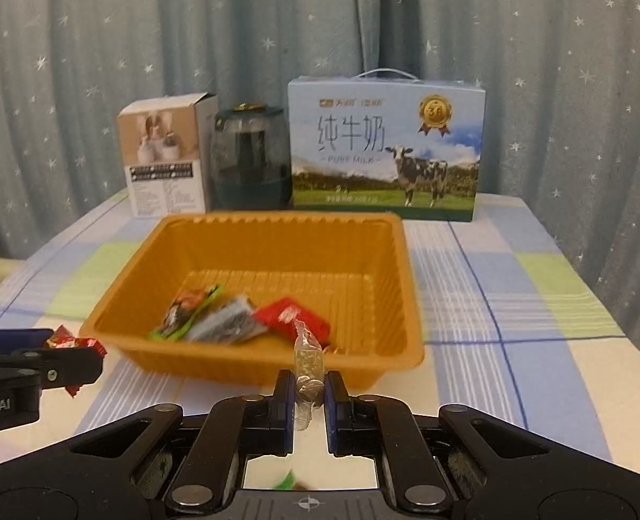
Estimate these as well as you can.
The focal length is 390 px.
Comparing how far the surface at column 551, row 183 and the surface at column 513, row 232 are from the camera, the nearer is the surface at column 513, row 232.
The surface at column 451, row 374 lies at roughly 0.322 m from the camera.
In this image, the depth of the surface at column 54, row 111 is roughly 0.742 m.
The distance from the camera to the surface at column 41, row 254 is 0.522 m.
